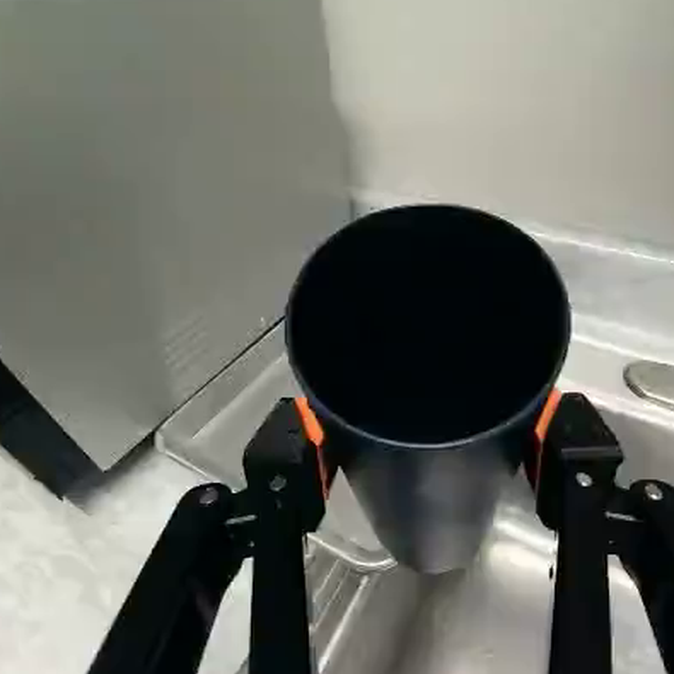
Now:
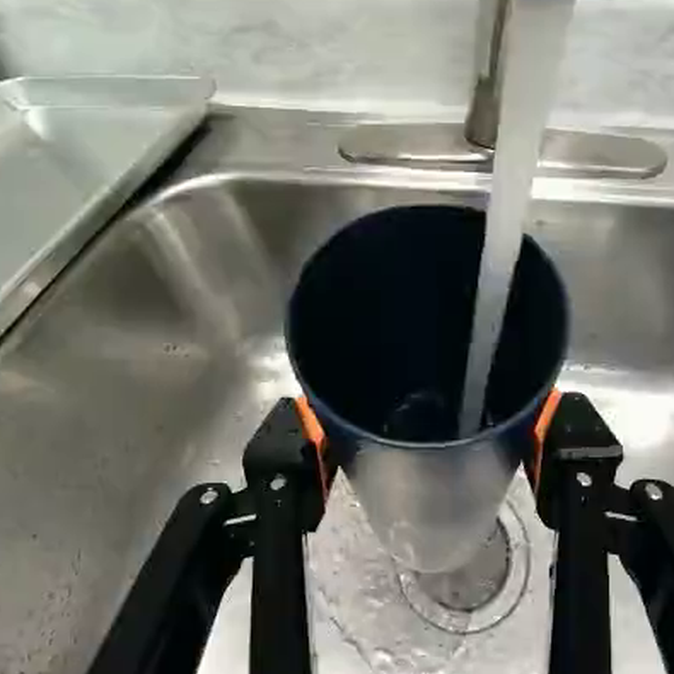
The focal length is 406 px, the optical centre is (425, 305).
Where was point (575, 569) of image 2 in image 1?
on the gripper
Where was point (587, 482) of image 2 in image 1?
on the gripper
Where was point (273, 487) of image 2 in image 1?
on the gripper
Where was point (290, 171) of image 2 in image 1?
[586, 393]
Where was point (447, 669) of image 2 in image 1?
out of view
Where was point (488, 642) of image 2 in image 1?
out of view
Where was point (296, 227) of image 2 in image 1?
hidden
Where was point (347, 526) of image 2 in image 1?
out of view
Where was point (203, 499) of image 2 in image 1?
on the gripper
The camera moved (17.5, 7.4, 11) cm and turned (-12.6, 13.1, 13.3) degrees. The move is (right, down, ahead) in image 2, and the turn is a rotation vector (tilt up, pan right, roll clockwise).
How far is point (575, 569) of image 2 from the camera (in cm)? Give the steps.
Match in image 1: it moves with the camera, so can't triangulate
Depth by eye ≈ 9.8 cm
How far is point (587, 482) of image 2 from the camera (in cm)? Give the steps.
Match in image 1: it moves with the camera, so can't triangulate
Depth by eye ≈ 12.1 cm
